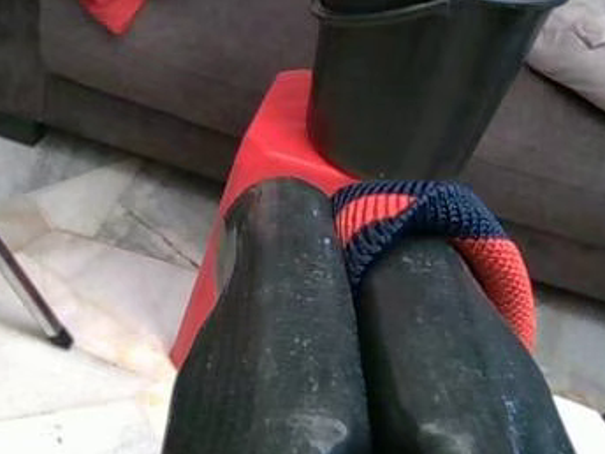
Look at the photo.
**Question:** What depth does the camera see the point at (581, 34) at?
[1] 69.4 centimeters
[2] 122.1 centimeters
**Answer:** 2

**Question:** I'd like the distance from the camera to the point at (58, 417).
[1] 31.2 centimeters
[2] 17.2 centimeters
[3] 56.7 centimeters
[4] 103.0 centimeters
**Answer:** 4

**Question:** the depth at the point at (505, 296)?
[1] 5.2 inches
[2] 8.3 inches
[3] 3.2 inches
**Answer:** 3

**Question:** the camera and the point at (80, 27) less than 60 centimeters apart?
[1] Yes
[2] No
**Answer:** 2

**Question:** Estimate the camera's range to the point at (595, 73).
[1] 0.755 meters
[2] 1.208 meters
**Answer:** 2

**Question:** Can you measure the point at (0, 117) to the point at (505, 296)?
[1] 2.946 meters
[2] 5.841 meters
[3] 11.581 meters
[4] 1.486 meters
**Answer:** 4

